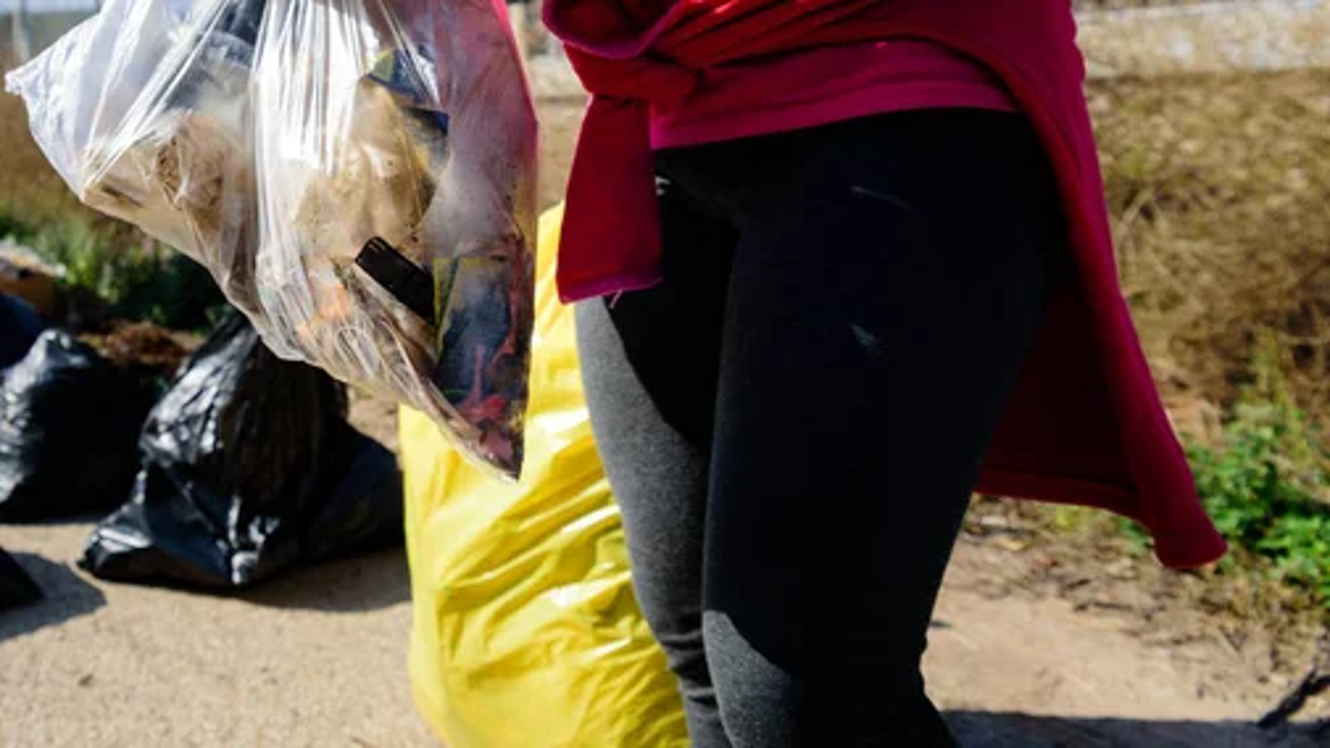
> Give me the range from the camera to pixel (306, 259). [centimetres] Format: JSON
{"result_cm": 176.8}
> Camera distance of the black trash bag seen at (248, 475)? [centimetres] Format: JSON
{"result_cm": 289.7}
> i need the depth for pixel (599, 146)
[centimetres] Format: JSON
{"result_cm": 181.7}
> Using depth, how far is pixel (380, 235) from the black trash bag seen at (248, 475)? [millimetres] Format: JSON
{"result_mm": 1241}
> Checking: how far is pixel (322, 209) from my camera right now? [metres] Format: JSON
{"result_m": 1.757}
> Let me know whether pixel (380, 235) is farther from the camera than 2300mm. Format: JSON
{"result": false}
